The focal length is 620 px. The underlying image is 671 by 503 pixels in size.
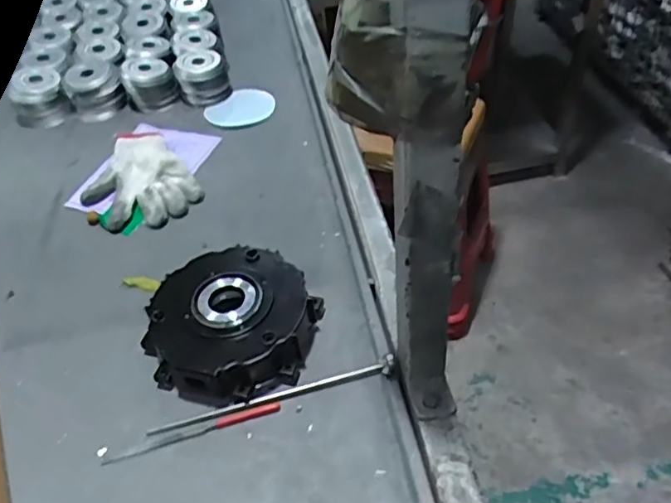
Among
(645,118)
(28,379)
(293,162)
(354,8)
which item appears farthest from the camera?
(645,118)

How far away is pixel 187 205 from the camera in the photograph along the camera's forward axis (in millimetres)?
834

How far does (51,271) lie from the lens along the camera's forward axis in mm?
774

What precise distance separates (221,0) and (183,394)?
955 mm

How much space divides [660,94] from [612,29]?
0.882 ft

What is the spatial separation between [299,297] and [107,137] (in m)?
0.48

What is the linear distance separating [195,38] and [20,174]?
0.36 m

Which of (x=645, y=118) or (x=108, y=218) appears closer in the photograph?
(x=108, y=218)

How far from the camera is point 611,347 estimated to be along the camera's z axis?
5.119ft

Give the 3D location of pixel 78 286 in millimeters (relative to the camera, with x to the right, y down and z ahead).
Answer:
(-316, 43, 760)

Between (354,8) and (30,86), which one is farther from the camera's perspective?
(30,86)

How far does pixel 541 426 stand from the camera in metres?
1.41

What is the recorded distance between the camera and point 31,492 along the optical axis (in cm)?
56.3

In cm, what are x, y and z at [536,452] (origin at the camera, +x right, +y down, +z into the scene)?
(44.4, 44.5, 138.0)

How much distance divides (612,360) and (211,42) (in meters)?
1.19

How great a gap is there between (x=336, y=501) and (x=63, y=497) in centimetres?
24.6

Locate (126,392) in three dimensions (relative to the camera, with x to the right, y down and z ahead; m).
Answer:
(-0.218, 0.147, 0.646)

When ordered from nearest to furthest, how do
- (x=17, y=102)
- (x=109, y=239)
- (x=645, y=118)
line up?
(x=109, y=239) < (x=17, y=102) < (x=645, y=118)

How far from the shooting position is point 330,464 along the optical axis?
578 mm

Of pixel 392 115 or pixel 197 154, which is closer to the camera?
pixel 392 115

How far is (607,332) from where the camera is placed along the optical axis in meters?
1.59

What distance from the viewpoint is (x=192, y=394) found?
2.056 feet

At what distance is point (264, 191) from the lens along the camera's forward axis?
0.85 meters
